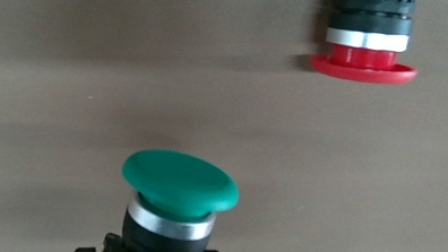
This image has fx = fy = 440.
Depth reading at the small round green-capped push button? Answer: 14.4 cm.
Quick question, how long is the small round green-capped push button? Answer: Approximately 4.0 cm.
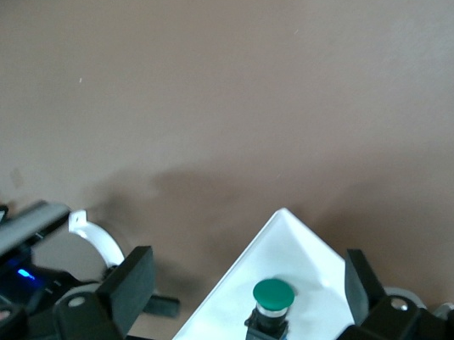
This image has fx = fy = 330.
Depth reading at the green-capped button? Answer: 31.0 cm.
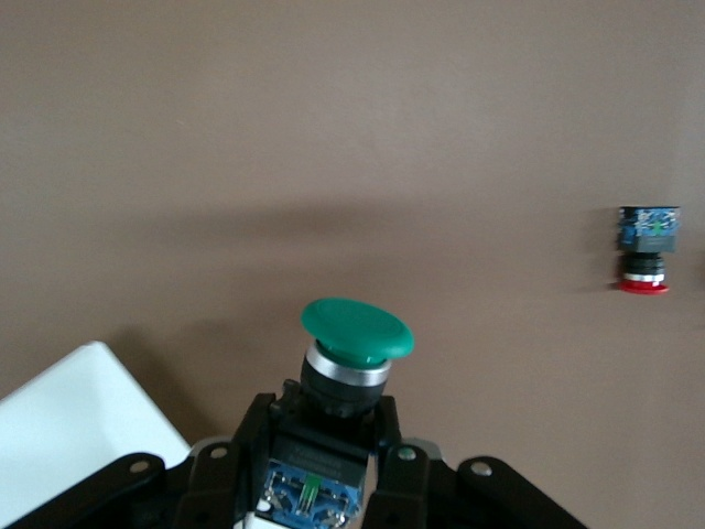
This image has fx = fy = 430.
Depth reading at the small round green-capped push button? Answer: 14.4 cm.
